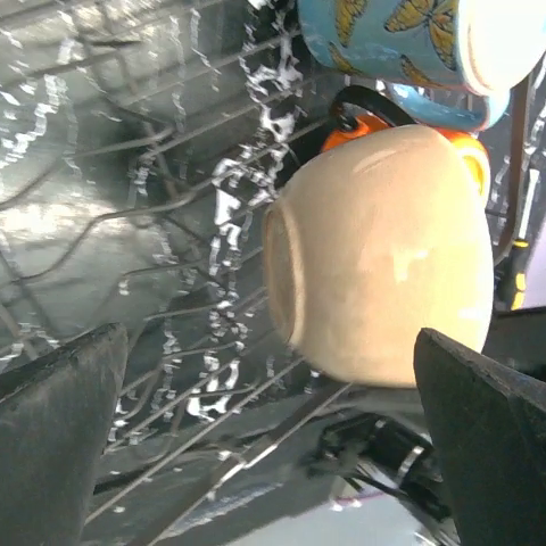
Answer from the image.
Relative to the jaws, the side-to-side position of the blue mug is eight centimetres right.
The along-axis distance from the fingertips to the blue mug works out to fourteen centimetres.
